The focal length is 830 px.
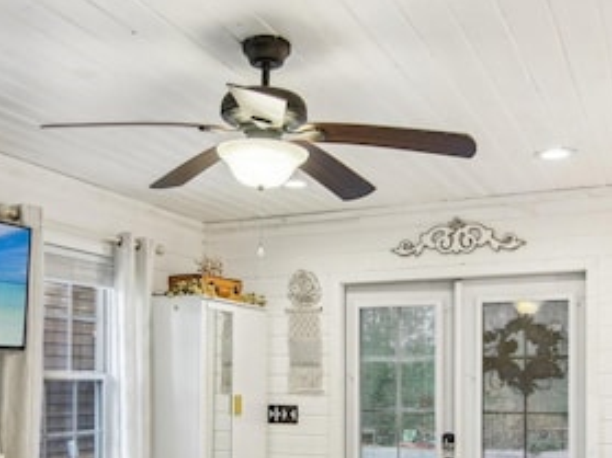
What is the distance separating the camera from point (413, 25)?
8.70 feet

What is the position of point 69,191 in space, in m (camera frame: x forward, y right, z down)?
(4.51, -1.27, -0.19)

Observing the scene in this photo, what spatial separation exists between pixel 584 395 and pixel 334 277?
5.59 ft

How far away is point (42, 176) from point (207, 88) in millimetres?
1547

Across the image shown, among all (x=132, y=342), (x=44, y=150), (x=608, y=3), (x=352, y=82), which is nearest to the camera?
(x=608, y=3)

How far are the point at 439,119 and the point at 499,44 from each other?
2.40ft

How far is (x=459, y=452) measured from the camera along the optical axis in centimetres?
495

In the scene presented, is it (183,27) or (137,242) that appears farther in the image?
(137,242)

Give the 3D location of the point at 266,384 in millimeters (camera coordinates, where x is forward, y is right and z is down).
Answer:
(5428, -261, 1035)

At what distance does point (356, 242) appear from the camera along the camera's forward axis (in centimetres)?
537

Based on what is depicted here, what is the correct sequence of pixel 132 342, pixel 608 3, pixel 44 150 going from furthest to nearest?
1. pixel 132 342
2. pixel 44 150
3. pixel 608 3

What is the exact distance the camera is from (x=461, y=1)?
8.18 feet

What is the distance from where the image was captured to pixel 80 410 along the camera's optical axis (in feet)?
14.9

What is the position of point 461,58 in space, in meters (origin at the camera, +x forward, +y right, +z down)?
(2.91, 0.53, -0.58)

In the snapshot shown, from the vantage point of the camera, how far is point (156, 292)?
5.17 meters

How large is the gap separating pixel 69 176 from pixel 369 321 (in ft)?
6.89

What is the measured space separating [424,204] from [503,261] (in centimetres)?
60

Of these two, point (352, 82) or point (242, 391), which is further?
point (242, 391)

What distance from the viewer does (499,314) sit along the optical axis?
5.02m

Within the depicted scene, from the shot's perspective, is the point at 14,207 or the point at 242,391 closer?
the point at 14,207

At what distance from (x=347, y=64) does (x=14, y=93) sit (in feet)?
4.22

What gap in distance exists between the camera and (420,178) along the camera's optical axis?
455 centimetres

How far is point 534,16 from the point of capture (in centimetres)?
259
